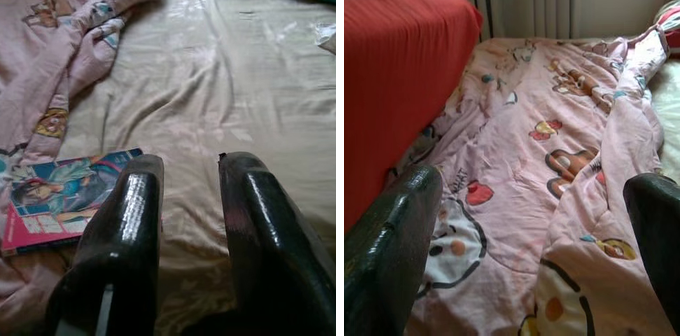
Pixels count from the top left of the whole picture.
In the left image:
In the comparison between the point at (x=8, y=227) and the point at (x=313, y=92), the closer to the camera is the point at (x=8, y=227).
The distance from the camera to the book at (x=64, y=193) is 43.5 cm.
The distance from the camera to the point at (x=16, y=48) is 72.8 cm.
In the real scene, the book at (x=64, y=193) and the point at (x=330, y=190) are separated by 41.7 cm, point to point.
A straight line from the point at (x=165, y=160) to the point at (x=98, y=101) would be 21.8 cm long.
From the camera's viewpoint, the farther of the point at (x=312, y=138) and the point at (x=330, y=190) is the point at (x=312, y=138).
